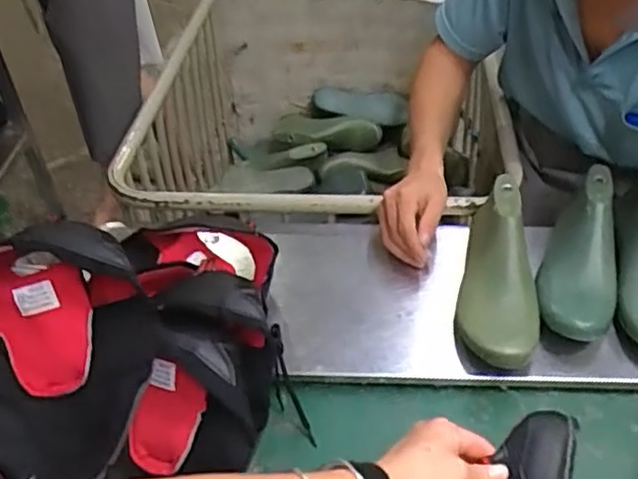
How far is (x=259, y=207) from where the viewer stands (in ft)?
2.823

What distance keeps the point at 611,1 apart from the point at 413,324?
0.494 meters

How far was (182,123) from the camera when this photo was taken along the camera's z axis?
133.5 cm

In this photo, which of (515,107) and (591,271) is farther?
(515,107)

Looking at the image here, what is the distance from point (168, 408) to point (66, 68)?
0.991 metres

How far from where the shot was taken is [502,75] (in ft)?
3.327

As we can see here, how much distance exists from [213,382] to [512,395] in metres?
0.330

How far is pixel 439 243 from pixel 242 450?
384mm

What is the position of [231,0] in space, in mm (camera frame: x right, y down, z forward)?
(-188, -515, 1422)

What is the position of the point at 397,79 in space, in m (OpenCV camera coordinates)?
(0.164, -0.333, 1.362)

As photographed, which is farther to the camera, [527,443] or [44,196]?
[44,196]

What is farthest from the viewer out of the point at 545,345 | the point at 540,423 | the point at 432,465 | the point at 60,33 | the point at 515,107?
the point at 60,33

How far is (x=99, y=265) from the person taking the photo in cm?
54.0

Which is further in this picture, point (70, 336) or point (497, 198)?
point (497, 198)

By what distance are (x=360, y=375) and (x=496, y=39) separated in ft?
1.831

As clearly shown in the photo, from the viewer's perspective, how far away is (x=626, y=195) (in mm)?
828

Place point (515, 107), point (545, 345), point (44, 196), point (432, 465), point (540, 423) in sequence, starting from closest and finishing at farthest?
point (432, 465), point (540, 423), point (545, 345), point (515, 107), point (44, 196)

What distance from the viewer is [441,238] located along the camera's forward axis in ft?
2.717

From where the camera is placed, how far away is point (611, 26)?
2.767 feet

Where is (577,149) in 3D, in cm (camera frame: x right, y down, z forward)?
(37.3, -13.0, 93.1)

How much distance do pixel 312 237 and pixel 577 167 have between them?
420mm

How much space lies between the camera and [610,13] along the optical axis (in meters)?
0.830

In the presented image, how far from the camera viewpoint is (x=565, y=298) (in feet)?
2.266
